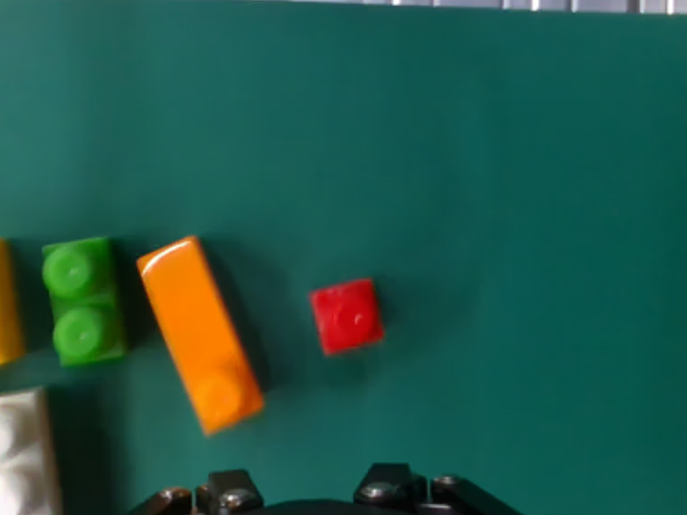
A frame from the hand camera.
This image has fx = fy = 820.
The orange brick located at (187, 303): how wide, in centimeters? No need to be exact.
3
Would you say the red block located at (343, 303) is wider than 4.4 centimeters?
Nope.
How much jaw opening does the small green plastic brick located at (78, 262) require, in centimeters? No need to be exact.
3
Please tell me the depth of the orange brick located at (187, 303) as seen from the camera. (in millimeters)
397
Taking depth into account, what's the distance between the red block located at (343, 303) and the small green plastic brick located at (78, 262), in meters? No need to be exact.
0.13
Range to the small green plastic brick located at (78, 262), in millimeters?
392
